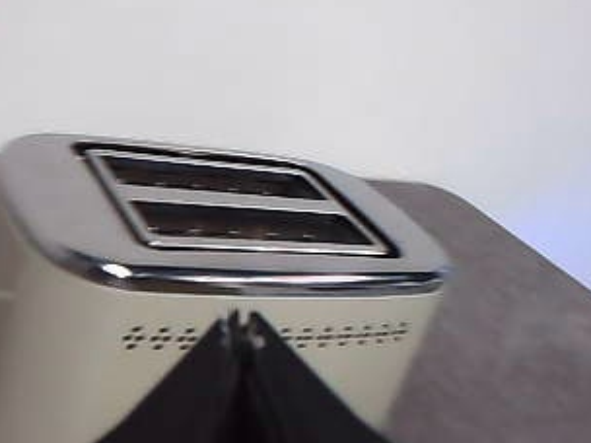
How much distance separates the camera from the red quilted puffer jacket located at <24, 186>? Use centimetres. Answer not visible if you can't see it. not visible
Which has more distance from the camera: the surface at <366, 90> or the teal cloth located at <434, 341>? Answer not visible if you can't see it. not visible
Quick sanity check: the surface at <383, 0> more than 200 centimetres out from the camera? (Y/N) N
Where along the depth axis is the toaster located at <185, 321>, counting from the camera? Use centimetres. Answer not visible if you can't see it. Estimated at 40.1 centimetres.
